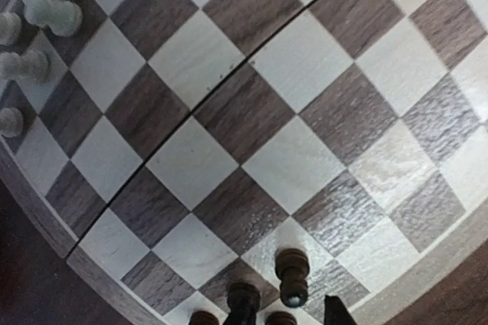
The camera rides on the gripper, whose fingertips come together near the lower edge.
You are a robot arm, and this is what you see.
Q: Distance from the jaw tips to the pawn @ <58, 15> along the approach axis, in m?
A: 0.046 metres more.
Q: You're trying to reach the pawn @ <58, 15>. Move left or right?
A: Left, that's it.
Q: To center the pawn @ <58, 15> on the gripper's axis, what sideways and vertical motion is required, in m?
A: The gripper should go 0.097 metres left and 0.098 metres up.
